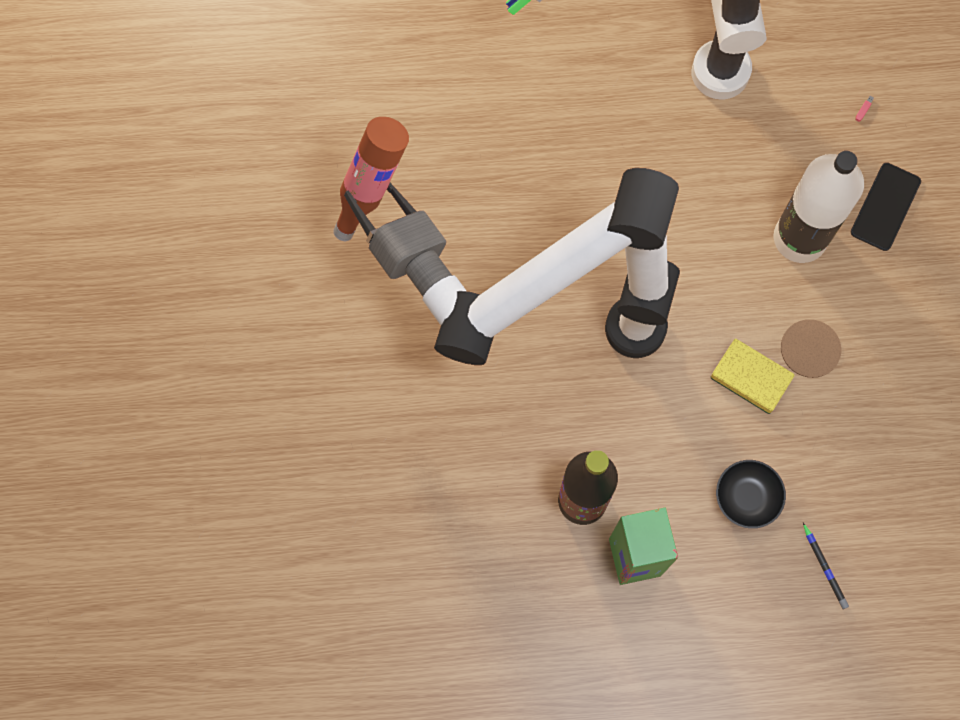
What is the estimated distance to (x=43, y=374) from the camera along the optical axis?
230.3 cm

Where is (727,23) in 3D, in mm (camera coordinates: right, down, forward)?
(378, -513, 2230)

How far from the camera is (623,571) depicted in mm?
2130

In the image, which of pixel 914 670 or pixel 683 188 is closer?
pixel 914 670

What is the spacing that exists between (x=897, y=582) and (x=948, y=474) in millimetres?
190

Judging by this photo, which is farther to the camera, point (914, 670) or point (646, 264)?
point (914, 670)

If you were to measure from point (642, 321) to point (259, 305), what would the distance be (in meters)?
0.621

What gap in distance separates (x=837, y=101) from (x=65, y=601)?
4.829 ft

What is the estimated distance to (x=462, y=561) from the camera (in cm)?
222.3

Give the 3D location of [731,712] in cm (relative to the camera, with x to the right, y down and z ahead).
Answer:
(37.2, 52.2, 216.2)

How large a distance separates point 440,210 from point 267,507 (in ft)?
1.816

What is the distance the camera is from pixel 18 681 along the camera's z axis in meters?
2.177

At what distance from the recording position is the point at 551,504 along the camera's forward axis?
2.246 m

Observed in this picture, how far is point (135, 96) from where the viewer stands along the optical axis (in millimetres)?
2431

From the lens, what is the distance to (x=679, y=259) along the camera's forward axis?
7.718 feet

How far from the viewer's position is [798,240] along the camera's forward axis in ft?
7.448
